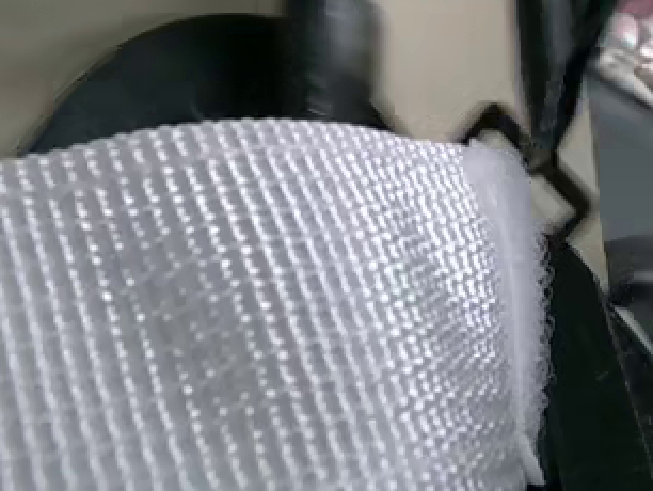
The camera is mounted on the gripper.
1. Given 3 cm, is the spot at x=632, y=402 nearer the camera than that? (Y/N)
N
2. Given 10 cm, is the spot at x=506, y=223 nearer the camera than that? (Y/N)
Y
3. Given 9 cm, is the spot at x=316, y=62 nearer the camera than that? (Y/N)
N
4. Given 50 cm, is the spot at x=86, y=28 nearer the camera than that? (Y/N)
Y
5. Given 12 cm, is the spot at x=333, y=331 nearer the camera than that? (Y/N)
Y
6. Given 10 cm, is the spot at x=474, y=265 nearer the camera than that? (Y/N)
Y
